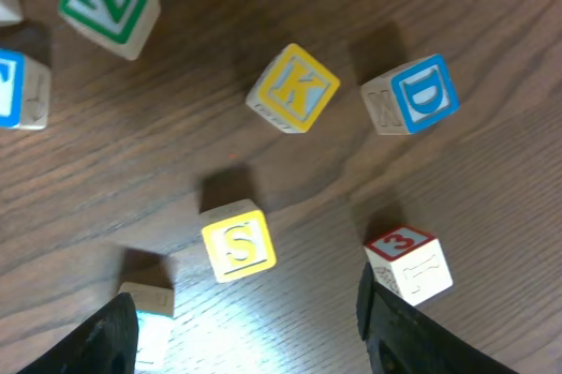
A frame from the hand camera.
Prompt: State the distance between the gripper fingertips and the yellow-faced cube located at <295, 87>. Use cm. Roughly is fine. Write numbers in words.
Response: eleven centimetres

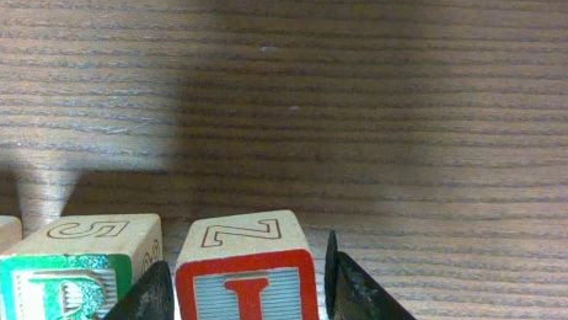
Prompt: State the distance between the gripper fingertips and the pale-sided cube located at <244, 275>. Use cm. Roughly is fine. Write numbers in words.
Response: one centimetre

